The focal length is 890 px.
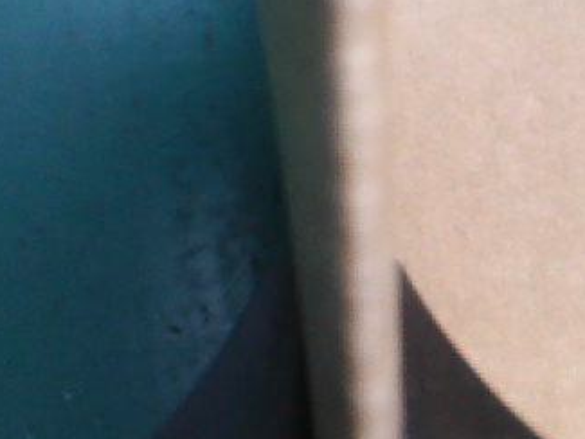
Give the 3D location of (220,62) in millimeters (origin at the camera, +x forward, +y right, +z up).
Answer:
(218, -18, 39)

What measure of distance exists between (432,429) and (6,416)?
7.08 inches

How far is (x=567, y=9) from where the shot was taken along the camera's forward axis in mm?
216

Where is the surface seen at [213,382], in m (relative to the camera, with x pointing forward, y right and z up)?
(0.090, -0.008, -0.016)

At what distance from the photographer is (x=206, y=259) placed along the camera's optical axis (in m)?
0.231

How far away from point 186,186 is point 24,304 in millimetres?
49

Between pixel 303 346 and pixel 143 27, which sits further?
pixel 143 27

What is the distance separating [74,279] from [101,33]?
6.2 cm

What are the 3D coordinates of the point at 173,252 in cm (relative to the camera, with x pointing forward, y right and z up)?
(22.9, -3.0, -0.8)

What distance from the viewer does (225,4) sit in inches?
8.44

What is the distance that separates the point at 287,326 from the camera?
9.9cm

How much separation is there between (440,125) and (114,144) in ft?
0.265

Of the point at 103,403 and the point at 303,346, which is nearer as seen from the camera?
the point at 303,346

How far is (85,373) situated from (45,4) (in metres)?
0.093

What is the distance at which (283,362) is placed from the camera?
92 millimetres

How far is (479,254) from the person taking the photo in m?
0.228

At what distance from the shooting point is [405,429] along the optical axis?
8.0cm

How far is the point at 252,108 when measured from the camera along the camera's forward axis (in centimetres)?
22.1

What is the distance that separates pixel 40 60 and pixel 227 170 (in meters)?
0.052

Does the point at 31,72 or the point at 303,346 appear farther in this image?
the point at 31,72

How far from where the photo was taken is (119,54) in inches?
8.47
